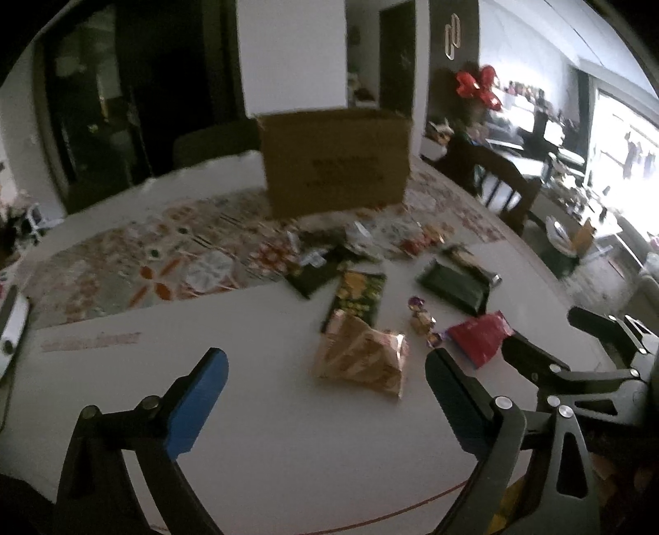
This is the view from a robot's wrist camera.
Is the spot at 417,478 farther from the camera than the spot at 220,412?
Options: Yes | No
No
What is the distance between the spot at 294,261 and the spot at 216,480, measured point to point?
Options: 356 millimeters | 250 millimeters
250 millimeters
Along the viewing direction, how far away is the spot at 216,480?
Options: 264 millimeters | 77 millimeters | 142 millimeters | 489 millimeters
142 millimeters
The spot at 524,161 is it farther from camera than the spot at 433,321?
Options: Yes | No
Yes
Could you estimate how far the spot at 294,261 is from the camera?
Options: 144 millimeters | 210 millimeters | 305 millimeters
305 millimeters
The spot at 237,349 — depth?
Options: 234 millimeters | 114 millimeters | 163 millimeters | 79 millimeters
234 millimeters
